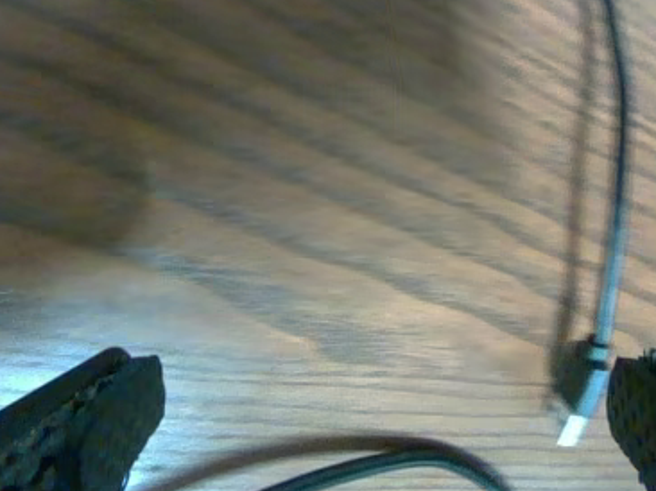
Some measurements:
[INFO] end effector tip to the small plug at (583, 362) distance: 123mm
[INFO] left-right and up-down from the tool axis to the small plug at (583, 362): right: 66mm, down: 70mm
